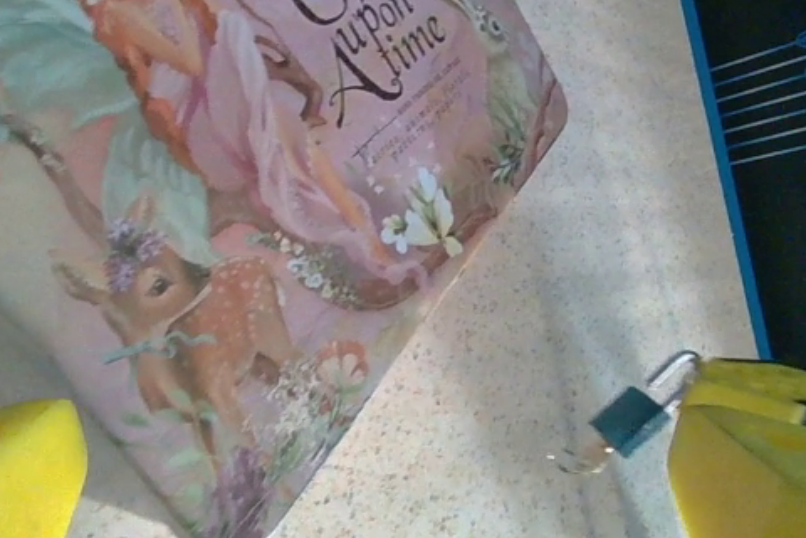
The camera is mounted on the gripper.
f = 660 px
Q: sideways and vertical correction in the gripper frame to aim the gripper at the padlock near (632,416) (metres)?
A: You'd move 0.102 metres right and 0.121 metres down.
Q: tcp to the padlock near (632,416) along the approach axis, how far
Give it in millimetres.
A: That'd be 124 millimetres.
